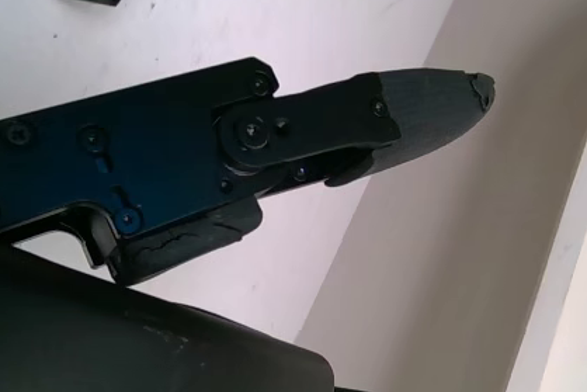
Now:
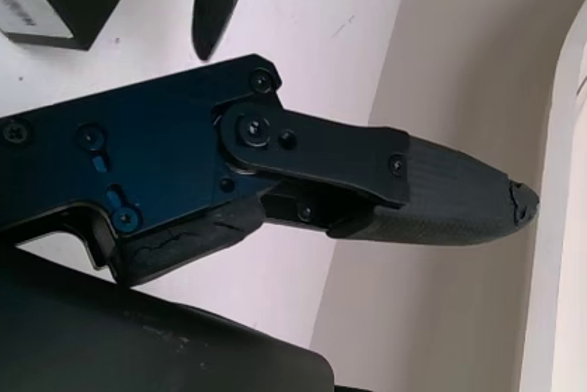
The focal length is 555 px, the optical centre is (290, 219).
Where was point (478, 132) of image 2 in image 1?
[518, 130]
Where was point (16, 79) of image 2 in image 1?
[50, 36]
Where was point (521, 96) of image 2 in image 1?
[569, 99]
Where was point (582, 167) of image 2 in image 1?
out of view
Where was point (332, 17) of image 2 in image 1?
out of view
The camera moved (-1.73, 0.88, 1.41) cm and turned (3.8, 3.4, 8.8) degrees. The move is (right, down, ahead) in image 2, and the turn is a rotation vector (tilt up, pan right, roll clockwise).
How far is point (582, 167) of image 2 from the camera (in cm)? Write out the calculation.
In image 1: out of view, so can't triangulate
Depth ≈ 92.9 cm
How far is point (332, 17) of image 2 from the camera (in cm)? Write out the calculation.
In image 1: out of view, so can't triangulate
Depth ≈ 59.3 cm
